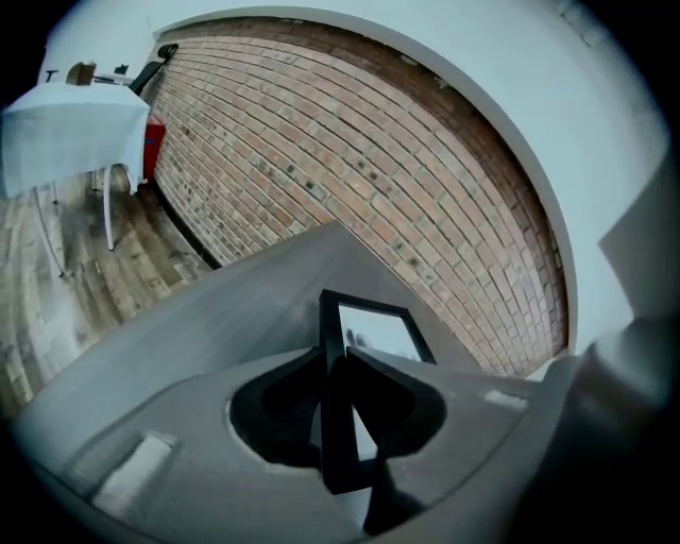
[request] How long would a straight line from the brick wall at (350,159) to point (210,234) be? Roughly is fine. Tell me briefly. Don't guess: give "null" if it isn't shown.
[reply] The 3D distance between the brick wall at (350,159) and point (210,234) comes to 87 cm.
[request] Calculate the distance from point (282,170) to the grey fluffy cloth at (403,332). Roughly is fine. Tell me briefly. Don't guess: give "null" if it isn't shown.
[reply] null
